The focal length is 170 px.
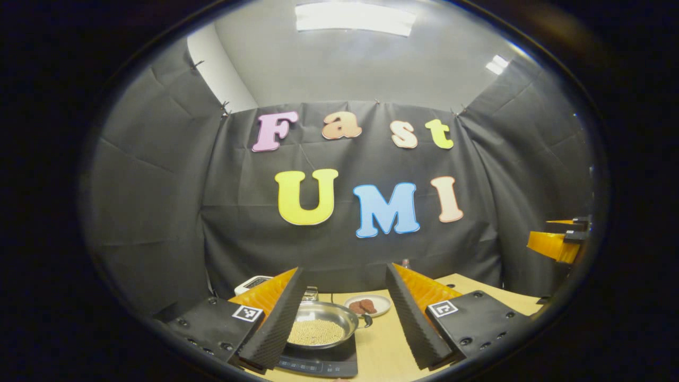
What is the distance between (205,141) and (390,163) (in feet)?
4.20

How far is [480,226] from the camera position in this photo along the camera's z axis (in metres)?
0.78

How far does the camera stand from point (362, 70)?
1.70 m

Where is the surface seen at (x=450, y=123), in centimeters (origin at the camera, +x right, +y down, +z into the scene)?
(89.2, -64.4, 103.1)

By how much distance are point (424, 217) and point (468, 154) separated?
0.65m

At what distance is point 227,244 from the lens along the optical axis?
2.593 ft

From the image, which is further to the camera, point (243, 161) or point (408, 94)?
point (408, 94)

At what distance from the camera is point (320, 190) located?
0.89 metres

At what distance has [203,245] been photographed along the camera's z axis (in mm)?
734

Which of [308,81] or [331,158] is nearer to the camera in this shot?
[331,158]

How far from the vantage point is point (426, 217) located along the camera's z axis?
85.0 cm

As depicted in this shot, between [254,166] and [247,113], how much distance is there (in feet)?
2.02

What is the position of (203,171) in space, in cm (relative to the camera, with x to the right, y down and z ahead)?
(-90.2, -17.7, 84.9)

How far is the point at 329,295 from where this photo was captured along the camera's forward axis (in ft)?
2.46

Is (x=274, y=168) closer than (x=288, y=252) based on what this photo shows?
No

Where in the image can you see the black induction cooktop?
(318,362)

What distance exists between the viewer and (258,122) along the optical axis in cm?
103.9

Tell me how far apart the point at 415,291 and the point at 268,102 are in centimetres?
303.2
